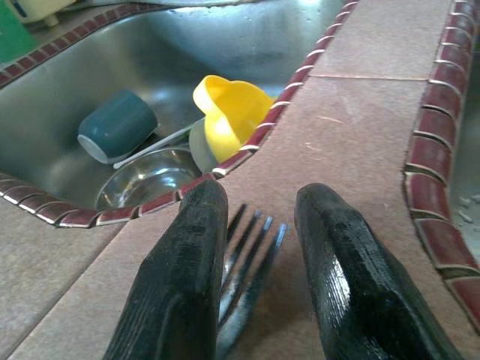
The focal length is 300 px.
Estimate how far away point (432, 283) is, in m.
0.082
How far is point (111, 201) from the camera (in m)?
0.377
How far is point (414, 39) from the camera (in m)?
0.172
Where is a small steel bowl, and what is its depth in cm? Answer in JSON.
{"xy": [159, 172], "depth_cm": 39.0}
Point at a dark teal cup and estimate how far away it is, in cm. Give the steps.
Pixel: (110, 133)
Endpoints: (88, 152), (146, 103)
Apparent span = √((146 − 88)² + (152 − 103)²) = 76 px
Real span ≈ 10.8 cm
Distance from the camera = focal length × real span ÷ apparent span = 300 × 10.8 ÷ 76 = 42.6 cm
